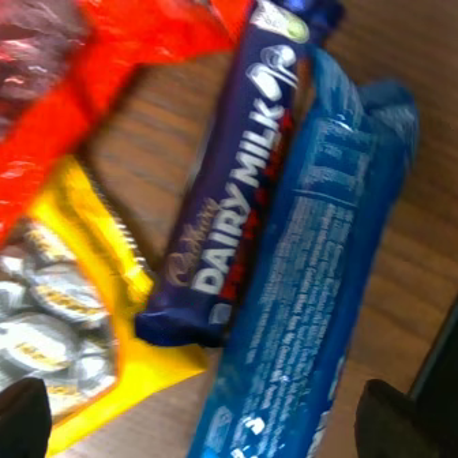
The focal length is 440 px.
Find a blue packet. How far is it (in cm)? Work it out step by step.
Position in the image: (261, 427)
Edge pixels: (256, 272), (358, 304)
Apparent span = sqrt((358 - 256)**2 + (304 - 272)**2) = 107 px
True span ~ 3.5 cm
Depth = focal length * true span / apparent span = 440 * 3.5 / 107 = 14.4 cm
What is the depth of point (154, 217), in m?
0.184
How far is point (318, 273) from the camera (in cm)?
14.3
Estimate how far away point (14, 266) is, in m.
0.153
